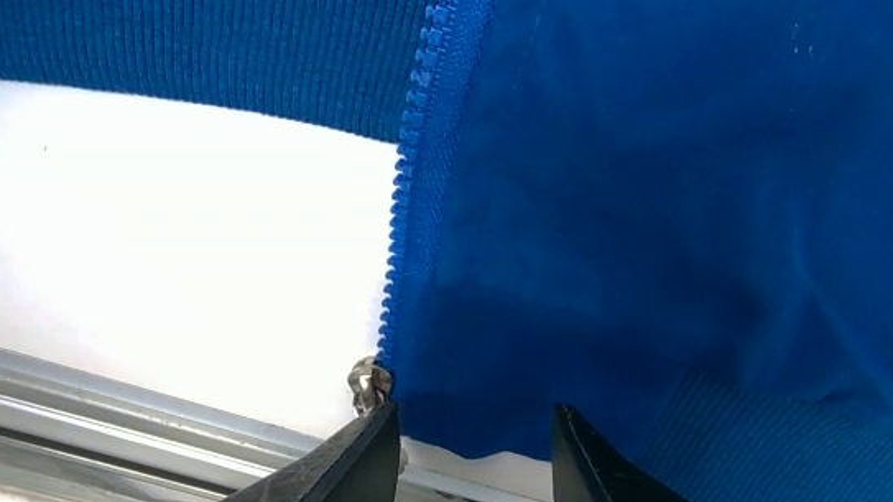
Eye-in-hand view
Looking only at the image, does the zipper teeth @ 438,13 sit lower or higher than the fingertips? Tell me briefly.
In the image, the zipper teeth @ 438,13 appears higher than the fingertips.
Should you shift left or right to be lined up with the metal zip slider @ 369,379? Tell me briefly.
Left.
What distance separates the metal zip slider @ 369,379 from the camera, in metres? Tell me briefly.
It's 0.153 m away.
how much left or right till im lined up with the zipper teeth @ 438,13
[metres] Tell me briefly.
Roughly 0.005 m left for the zipper teeth @ 438,13.
